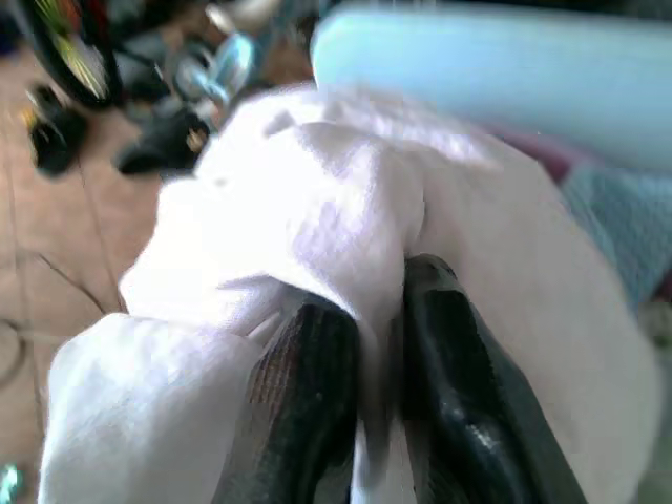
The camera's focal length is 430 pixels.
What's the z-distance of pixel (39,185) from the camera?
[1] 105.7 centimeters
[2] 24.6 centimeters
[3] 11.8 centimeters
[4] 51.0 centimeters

1

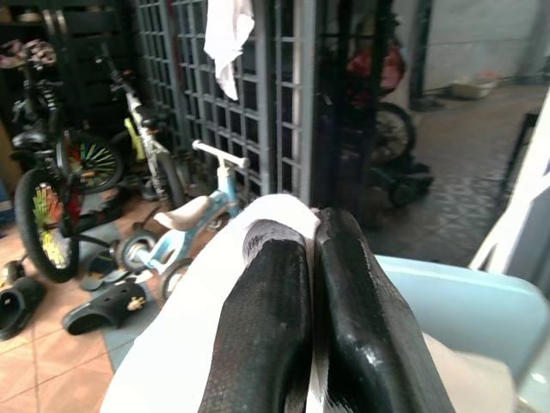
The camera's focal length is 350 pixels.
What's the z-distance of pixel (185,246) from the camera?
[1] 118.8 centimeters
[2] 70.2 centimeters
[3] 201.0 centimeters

1

